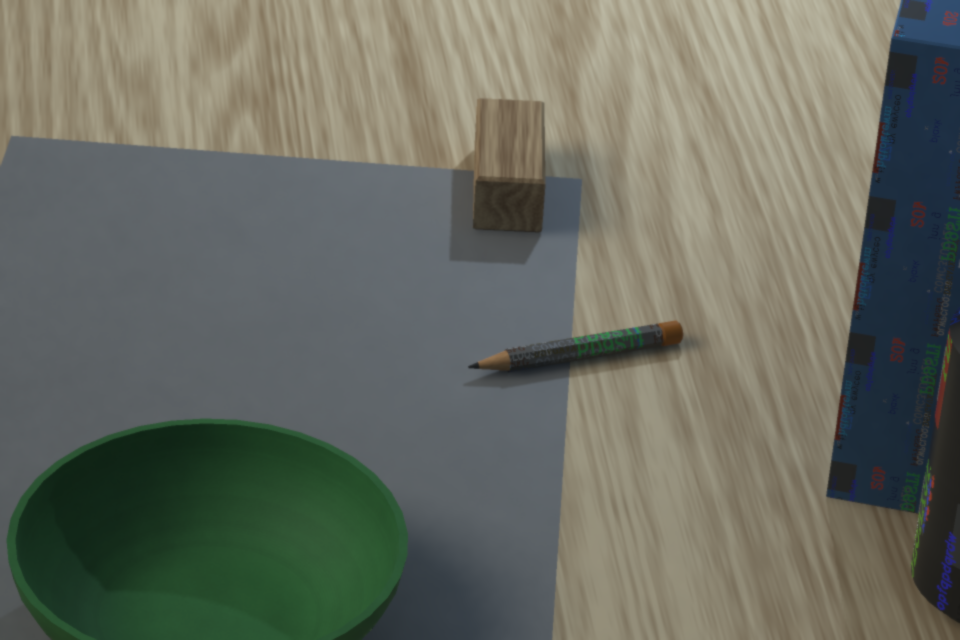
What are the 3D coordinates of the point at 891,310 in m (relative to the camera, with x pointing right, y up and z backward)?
(0.147, 0.003, -1.132)

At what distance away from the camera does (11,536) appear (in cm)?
107.8

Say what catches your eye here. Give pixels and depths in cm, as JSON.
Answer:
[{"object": "pencil", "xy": [583, 347], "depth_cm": 124.5}]

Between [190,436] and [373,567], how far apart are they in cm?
8.8

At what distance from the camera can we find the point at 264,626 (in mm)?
1099

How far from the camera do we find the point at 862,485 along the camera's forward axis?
1.177 m

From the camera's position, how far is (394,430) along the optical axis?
3.953 ft

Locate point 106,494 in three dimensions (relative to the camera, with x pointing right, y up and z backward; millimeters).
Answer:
(-133, -62, -1128)

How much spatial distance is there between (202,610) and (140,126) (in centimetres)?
33.7

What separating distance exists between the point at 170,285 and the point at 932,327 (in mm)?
323

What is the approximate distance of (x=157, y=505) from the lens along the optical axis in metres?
1.136

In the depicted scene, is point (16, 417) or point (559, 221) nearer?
point (16, 417)

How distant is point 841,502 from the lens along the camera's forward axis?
1182mm

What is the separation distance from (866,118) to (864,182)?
55 mm

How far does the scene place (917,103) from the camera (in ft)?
3.558

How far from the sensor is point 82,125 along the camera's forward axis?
1.379 metres

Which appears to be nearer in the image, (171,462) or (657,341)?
(171,462)
